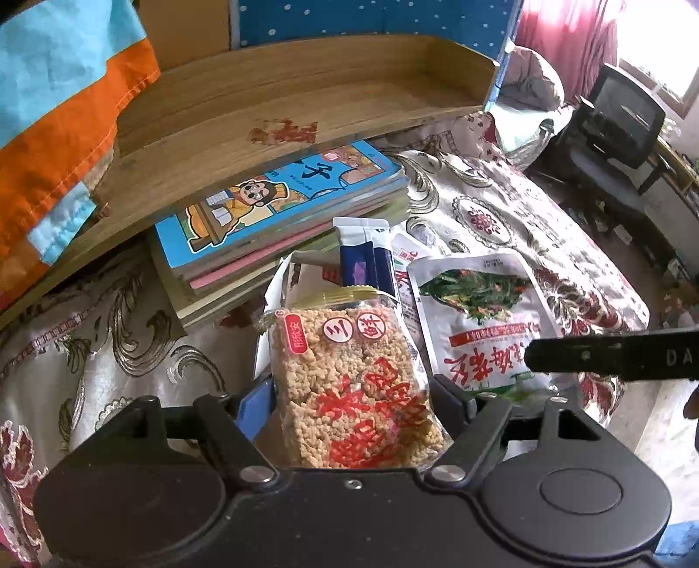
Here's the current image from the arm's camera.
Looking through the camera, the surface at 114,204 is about 8.2 inches away.
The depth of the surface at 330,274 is 9.7 inches.
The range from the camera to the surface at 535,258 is 12.4 inches.
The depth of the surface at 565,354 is 5.6 inches.
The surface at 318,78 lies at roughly 12.3 inches from the camera.
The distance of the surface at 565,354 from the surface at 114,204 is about 13.0 inches.
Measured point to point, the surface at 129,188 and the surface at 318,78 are 9.5 inches apart.
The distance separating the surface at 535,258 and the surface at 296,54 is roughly 13.5 inches.
